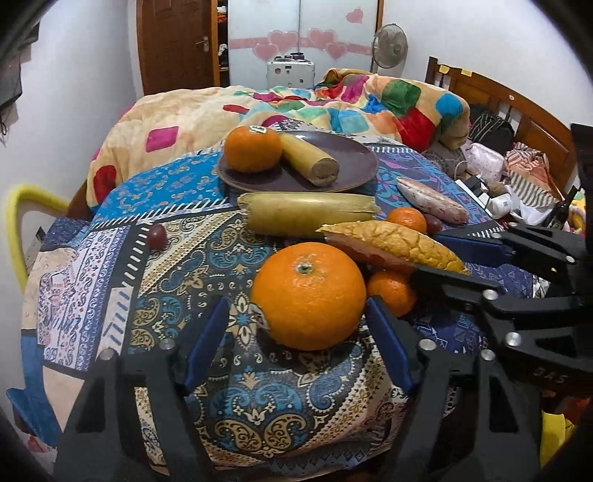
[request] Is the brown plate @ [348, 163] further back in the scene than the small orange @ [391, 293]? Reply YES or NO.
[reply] YES
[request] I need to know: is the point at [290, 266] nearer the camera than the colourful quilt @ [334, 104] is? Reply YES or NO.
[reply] YES
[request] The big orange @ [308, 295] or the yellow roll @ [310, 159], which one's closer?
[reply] The big orange is nearer the lens.
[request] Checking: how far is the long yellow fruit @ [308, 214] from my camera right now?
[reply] I'd say 17.0 cm.
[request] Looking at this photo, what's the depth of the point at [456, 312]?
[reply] Depth: 13.2 cm.
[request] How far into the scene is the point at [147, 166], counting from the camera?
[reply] Around 45.0 cm.
